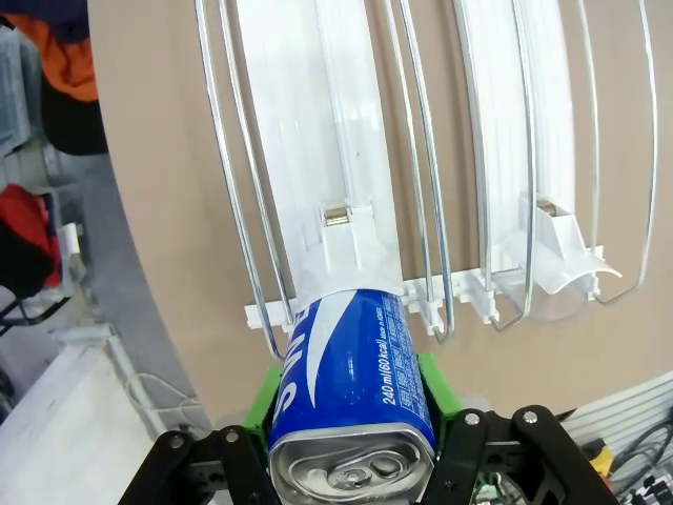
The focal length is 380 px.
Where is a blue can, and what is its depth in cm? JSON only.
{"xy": [352, 395], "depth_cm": 10.1}
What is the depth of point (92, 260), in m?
1.187
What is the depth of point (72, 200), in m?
1.093
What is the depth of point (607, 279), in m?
0.240
